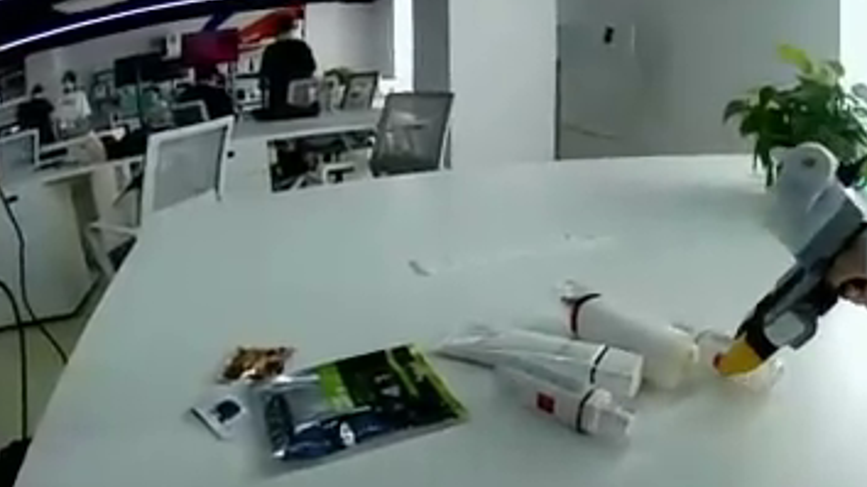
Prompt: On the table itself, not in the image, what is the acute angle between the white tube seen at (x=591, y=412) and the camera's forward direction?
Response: 43 deg

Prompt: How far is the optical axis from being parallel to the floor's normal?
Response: 71 deg

